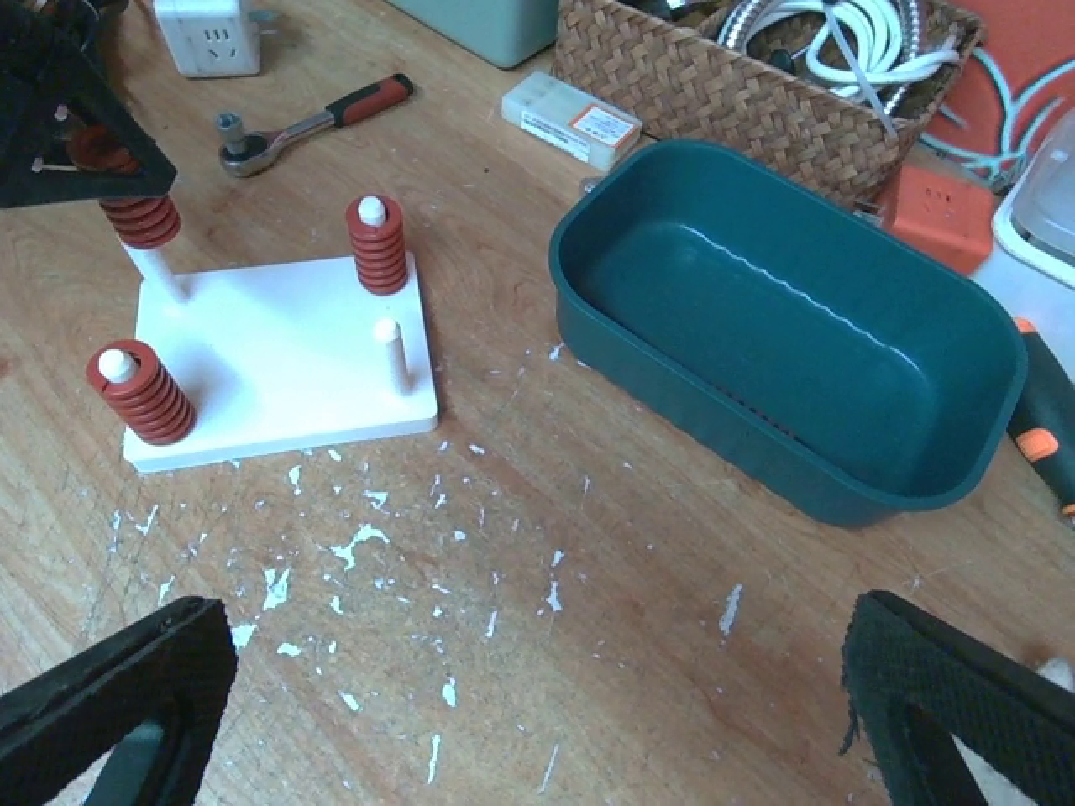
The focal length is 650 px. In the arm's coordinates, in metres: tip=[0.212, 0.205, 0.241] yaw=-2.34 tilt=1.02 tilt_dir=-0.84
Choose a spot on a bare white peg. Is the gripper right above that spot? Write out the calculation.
Bare white peg: at (392, 353)
Going straight down, the gripper lands at: (489, 737)
Offset right in the image ≈ -0.055 m
Offset up in the image ≈ 0.163 m
Image right, in the arm's axes = (cos(yaw), sin(yaw)) = (cos(-2.34), sin(-2.34)) = (-0.696, -0.718)
Image up, in the arm's axes = (-sin(yaw), cos(yaw)) = (0.718, -0.696)
Move = offset right · image right + offset up · image up = -0.055 · (-0.696, -0.718) + 0.163 · (0.718, -0.696) = (0.155, -0.074) m
New position = tip + move = (0.212, 0.205) + (0.155, -0.074) = (0.367, 0.131) m
Distance to move = √(0.155² + (-0.074)²) = 0.172 m
Lined up (within 0.02 m)? 0.172 ≥ 0.02, so no
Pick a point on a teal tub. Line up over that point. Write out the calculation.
Teal tub: at (790, 336)
Going straight down, the gripper lands at: (489, 737)
Offset right in the image ≈ 0.182 m
Offset up in the image ≈ 0.228 m
Image right, in the arm's axes = (cos(yaw), sin(yaw)) = (cos(-2.34), sin(-2.34)) = (-0.696, -0.718)
Image up, in the arm's axes = (-sin(yaw), cos(yaw)) = (0.718, -0.696)
Move = offset right · image right + offset up · image up = 0.182 · (-0.696, -0.718) + 0.228 · (0.718, -0.696) = (0.037, -0.289) m
New position = tip + move = (0.212, 0.205) + (0.037, -0.289) = (0.249, -0.084) m
Distance to move = √(0.037² + (-0.289)²) = 0.291 m
Lined up already (within 0.02 m)? 0.291 ≥ 0.02, so no
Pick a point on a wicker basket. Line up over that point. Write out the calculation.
Wicker basket: at (756, 66)
Going straight down, the gripper lands at: (489, 737)
Offset right in the image ≈ 0.152 m
Offset up in the image ≈ 0.371 m
Image right, in the arm's axes = (cos(yaw), sin(yaw)) = (cos(-2.34), sin(-2.34)) = (-0.696, -0.718)
Image up, in the arm's axes = (-sin(yaw), cos(yaw)) = (0.718, -0.696)
Move = offset right · image right + offset up · image up = 0.152 · (-0.696, -0.718) + 0.371 · (0.718, -0.696) = (0.161, -0.367) m
New position = tip + move = (0.212, 0.205) + (0.161, -0.367) = (0.373, -0.162) m
Distance to move = √(0.161² + (-0.367)²) = 0.401 m
Lined up already (within 0.02 m)? 0.401 ≥ 0.02, so no
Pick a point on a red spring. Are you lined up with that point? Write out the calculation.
Red spring: at (143, 390)
Going straight down, the gripper lands at: (489, 737)
Offset right in the image ≈ -0.163 m
Offset up in the image ≈ 0.134 m
Image right, in the arm's axes = (cos(yaw), sin(yaw)) = (cos(-2.34), sin(-2.34)) = (-0.696, -0.718)
Image up, in the arm's axes = (-sin(yaw), cos(yaw)) = (0.718, -0.696)
Move = offset right · image right + offset up · image up = -0.163 · (-0.696, -0.718) + 0.134 · (0.718, -0.696) = (0.210, 0.024) m
New position = tip + move = (0.212, 0.205) + (0.210, 0.024) = (0.422, 0.229) m
Distance to move = √(0.210² + 0.024²) = 0.211 m
Lined up (within 0.02 m)? 0.211 ≥ 0.02, so no
